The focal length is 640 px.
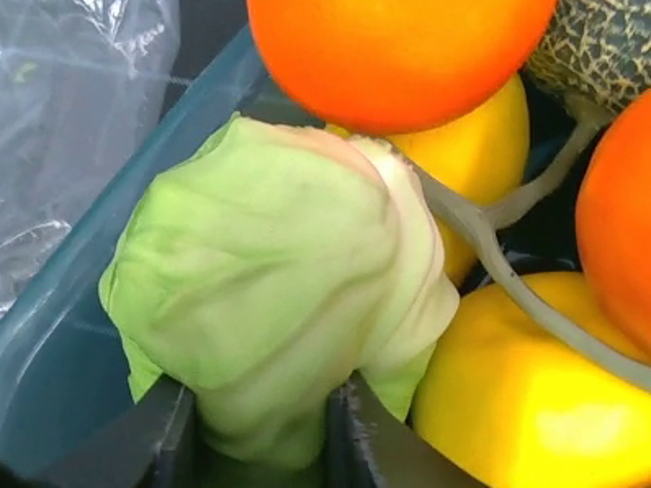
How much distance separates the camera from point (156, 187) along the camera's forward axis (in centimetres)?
11.4

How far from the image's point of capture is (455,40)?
0.124m

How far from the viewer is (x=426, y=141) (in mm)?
156

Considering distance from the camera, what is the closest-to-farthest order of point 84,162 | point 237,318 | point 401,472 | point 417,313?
point 401,472 → point 237,318 → point 417,313 → point 84,162

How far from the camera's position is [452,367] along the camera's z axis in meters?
0.148

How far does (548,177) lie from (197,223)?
0.097 metres

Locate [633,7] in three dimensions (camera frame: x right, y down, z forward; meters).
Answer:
(0.063, -0.048, 0.139)

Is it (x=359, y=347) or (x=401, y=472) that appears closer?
(x=401, y=472)

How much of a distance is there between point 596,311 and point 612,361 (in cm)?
1.3

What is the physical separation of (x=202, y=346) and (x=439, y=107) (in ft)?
0.220

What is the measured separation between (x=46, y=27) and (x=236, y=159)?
0.184 m

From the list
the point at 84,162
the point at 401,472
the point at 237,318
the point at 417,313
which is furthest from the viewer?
the point at 84,162

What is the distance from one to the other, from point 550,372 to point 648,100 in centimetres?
5.7

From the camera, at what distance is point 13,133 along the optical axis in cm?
24.7

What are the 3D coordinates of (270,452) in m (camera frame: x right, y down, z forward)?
(-0.011, 0.040, 0.120)

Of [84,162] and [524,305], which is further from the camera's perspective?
[84,162]

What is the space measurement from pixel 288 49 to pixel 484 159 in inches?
2.26

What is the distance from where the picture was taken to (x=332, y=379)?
0.119 m

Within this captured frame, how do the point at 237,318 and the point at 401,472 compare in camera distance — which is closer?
the point at 401,472

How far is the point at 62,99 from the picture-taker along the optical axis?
24.9 cm

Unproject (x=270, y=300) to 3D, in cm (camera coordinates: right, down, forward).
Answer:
(-1.0, 1.0, 11.0)

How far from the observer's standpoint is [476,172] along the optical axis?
0.524 feet

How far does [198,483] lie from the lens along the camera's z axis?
0.121m
